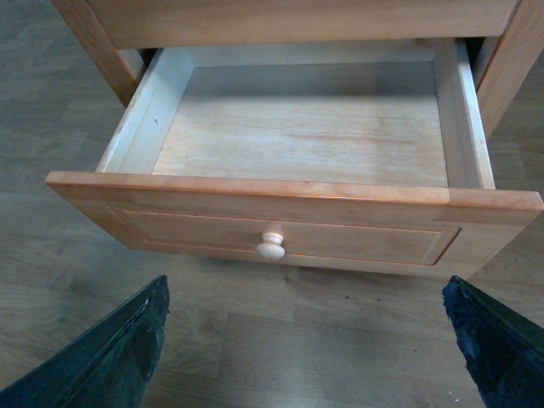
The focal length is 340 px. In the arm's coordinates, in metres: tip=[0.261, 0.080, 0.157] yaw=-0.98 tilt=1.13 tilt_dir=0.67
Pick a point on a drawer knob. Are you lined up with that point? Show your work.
Drawer knob: pixel (270, 250)
Where the gripper would land, going straight down: (329, 405)
Offset right in the picture ~ -0.035 m
Offset up in the picture ~ 0.092 m
Picture right, in the arm's axes = (cos(yaw), sin(yaw)) = (cos(-0.98), sin(-0.98)) = (0.557, -0.830)
Picture up, in the arm's axes = (-sin(yaw), cos(yaw)) = (0.830, 0.557)
Move = offset right * picture right + offset up * picture up = -0.035 * (0.557, -0.830) + 0.092 * (0.830, 0.557) = (0.057, 0.080) m
Goal = tip + move = (0.261, 0.080) + (0.057, 0.080) = (0.318, 0.160) m
Length of the move = sqrt(0.057**2 + 0.080**2) = 0.098 m
Lined up (within 0.02 m)? 0.098 >= 0.02, so no
